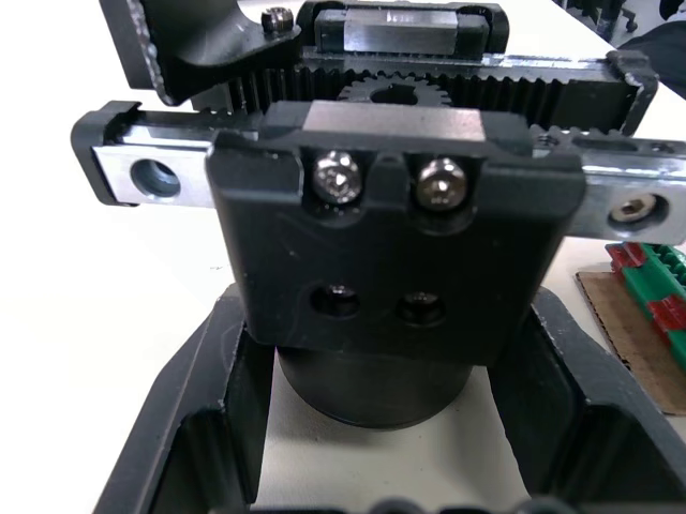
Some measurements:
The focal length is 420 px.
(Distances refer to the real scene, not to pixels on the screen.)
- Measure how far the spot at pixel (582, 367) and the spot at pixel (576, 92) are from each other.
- 5cm.
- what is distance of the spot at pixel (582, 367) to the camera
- 6cm.
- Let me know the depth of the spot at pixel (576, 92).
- 7cm.
